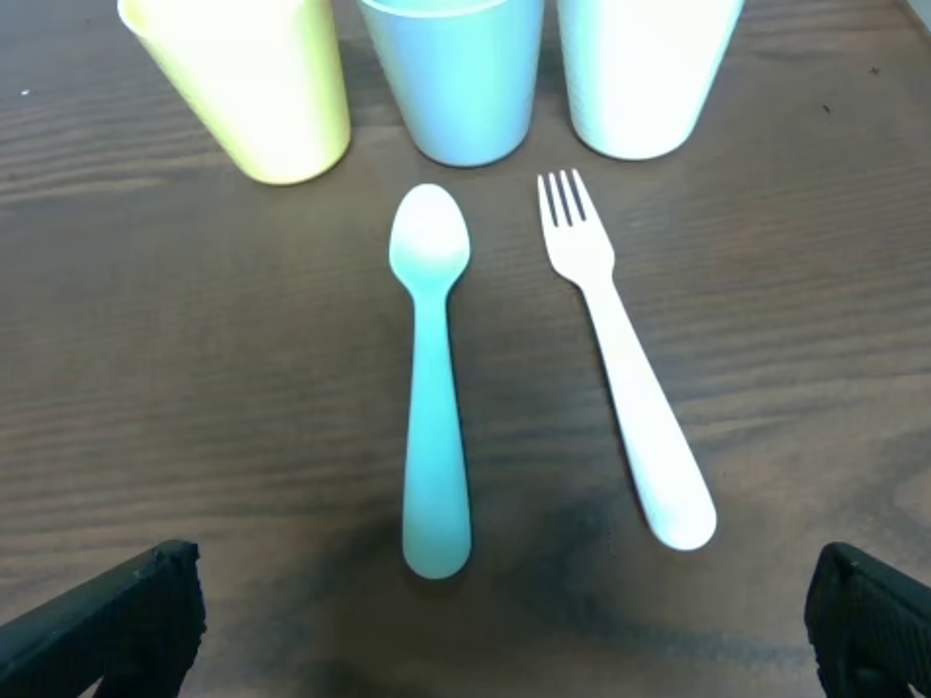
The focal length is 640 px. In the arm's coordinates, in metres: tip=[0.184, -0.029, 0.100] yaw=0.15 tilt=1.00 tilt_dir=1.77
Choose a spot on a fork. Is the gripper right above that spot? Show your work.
Fork: pixel (675, 499)
Going straight down, the gripper lands at: (516, 655)
Error right in the image ~ 0.051 m
Error up in the image ~ 0.046 m
Image right, in the arm's axes = (cos(yaw), sin(yaw)) = (cos(0.15), sin(0.15)) = (0.989, 0.149)
Image up, in the arm's axes = (-sin(yaw), cos(yaw)) = (-0.149, 0.989)
Move = error right * image right + error up * image up = 0.051 * (0.989, 0.149) + 0.046 * (-0.149, 0.989) = (0.044, 0.053) m
Target = tip + move = (0.184, -0.029) + (0.044, 0.053) = (0.228, 0.024) m
Length of the move = sqrt(0.044**2 + 0.053**2) = 0.069 m
Lined up (within 0.02 m)? 0.069 >= 0.02, so no
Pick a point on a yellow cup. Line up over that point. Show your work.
Yellow cup: pixel (245, 51)
Going straight down, the gripper lands at: (516, 655)
Error right in the image ~ -0.094 m
Error up in the image ~ 0.190 m
Image right, in the arm's axes = (cos(yaw), sin(yaw)) = (cos(0.15), sin(0.15)) = (0.989, 0.149)
Image up, in the arm's axes = (-sin(yaw), cos(yaw)) = (-0.149, 0.989)
Move = error right * image right + error up * image up = -0.094 * (0.989, 0.149) + 0.190 * (-0.149, 0.989) = (-0.121, 0.174) m
Target = tip + move = (0.184, -0.029) + (-0.121, 0.174) = (0.063, 0.145) m
Length of the move = sqrt((-0.121)**2 + 0.174**2) = 0.212 m
Lined up before the move (within 0.02 m)? 0.212 >= 0.02, so no
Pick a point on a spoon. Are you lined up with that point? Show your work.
Spoon: pixel (427, 255)
Going straight down, the gripper lands at: (516, 655)
Error right in the image ~ -0.035 m
Error up in the image ~ 0.149 m
Image right, in the arm's axes = (cos(yaw), sin(yaw)) = (cos(0.15), sin(0.15)) = (0.989, 0.149)
Image up, in the arm's axes = (-sin(yaw), cos(yaw)) = (-0.149, 0.989)
Move = error right * image right + error up * image up = -0.035 * (0.989, 0.149) + 0.149 * (-0.149, 0.989) = (-0.057, 0.142) m
Target = tip + move = (0.184, -0.029) + (-0.057, 0.142) = (0.127, 0.113) m
Length of the move = sqrt((-0.057)**2 + 0.142**2) = 0.153 m
Lined up (within 0.02 m)? 0.153 >= 0.02, so no
